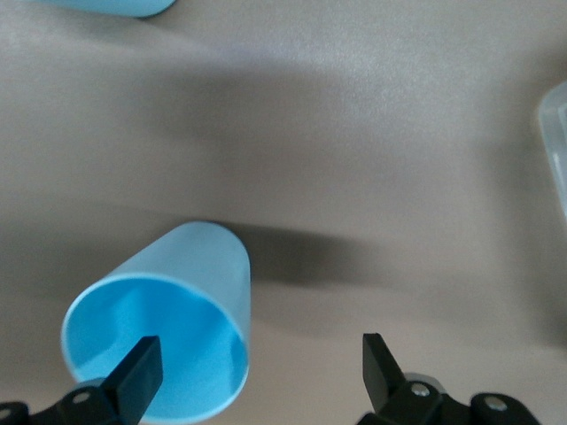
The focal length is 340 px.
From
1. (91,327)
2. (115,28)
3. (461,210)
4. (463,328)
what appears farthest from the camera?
(463,328)

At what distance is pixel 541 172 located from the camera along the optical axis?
7.74 inches

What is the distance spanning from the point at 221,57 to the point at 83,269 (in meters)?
0.164

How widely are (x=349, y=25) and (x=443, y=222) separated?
0.125 meters

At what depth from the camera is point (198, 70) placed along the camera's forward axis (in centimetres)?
18.4

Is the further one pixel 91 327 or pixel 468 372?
pixel 468 372

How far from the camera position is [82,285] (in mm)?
232

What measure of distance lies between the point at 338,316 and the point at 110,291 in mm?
143

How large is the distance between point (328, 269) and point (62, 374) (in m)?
0.218

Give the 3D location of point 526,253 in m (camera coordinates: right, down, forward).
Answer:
(0.152, 0.025, 0.214)

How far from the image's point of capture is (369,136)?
0.632 feet

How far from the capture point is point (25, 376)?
259 millimetres

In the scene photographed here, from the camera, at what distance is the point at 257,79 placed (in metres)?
0.184

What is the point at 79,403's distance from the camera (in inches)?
3.92

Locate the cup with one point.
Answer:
(182, 293)

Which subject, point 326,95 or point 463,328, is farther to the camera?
point 463,328

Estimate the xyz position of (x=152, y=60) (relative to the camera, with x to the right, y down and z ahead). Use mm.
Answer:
(-71, -82, 182)

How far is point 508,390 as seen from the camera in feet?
0.823
